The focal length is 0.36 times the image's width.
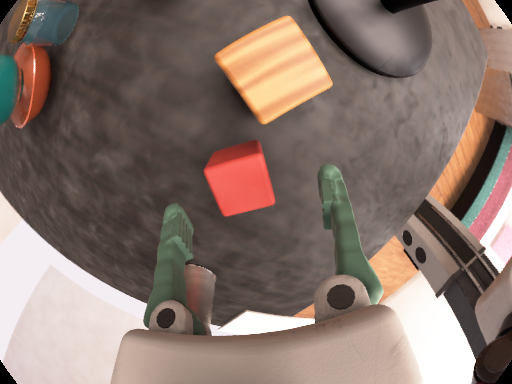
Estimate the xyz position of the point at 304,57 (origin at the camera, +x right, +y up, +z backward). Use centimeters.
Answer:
(3.1, 8.6, -9.4)

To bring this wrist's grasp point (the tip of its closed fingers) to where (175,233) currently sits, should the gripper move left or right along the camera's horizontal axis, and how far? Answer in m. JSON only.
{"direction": "left", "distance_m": 0.045}

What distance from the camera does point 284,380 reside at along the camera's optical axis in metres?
0.024

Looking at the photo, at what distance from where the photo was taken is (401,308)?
6.090ft

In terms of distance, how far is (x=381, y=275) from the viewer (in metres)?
1.740

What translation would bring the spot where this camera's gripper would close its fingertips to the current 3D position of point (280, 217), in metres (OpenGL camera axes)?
(0.035, -0.026, -0.095)

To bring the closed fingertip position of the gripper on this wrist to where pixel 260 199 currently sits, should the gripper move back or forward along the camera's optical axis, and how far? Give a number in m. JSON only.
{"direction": "forward", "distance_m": 0.021}

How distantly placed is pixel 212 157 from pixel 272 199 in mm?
67

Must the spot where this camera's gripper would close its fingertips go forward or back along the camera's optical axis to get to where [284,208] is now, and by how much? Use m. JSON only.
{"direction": "forward", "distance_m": 0.088}

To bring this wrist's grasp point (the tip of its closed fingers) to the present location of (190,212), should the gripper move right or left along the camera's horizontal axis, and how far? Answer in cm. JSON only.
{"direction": "left", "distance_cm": 7.8}

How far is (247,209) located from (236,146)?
62 mm

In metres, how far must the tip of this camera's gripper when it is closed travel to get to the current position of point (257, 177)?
0.021

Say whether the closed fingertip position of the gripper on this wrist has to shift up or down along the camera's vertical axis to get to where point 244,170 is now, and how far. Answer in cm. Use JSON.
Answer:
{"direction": "up", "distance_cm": 2.3}

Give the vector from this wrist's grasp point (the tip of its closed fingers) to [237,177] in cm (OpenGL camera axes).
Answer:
(-1.0, 1.8, -1.0)

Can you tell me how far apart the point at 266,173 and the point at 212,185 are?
45 millimetres

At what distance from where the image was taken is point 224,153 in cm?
16.4

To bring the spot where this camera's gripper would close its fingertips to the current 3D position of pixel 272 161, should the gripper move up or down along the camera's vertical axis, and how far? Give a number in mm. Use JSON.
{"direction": "up", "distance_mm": 38}

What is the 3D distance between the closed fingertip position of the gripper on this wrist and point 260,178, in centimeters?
2.2

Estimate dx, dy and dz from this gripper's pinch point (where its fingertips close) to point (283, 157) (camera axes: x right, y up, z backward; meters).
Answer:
(0.033, 0.042, -0.055)

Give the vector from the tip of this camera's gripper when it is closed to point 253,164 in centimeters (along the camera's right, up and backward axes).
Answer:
(0.2, 2.7, -0.5)
